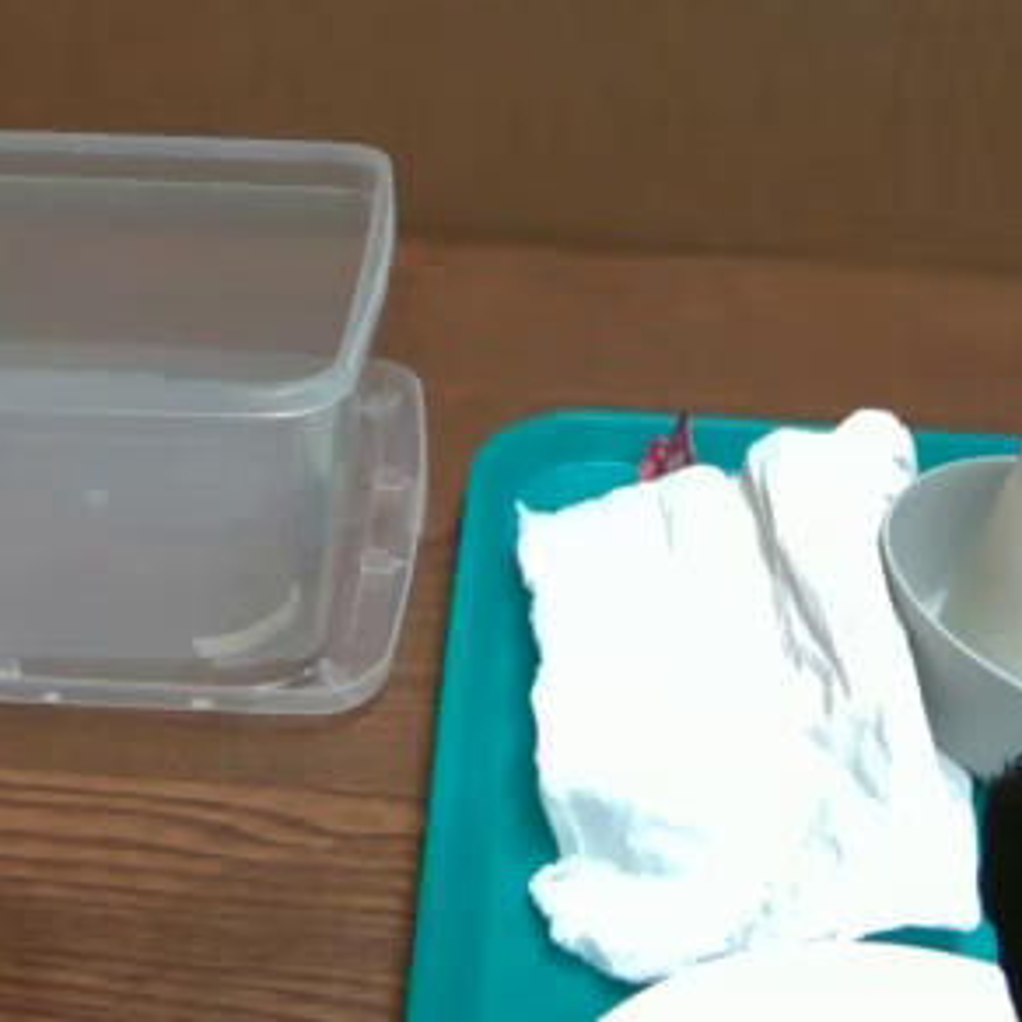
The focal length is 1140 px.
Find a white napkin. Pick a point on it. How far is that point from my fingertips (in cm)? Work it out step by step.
Where the fingertips would meet: at (438, 798), depth ≈ 9.5 cm
White napkin: at (761, 806), depth ≈ 27.5 cm
Ahead = object depth − fingertip depth = 27.5 − 9.5 = 18.0 cm
Right of the fingertips ≈ 7.7 cm
Down from the fingertips ≈ 6.6 cm
Total distance = √(ahead² + right² + down²) = √(18.0² + 7.7² + 6.6²) = 20.7 cm
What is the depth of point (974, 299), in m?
0.569
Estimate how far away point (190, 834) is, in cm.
28.4
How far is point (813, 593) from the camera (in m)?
0.323
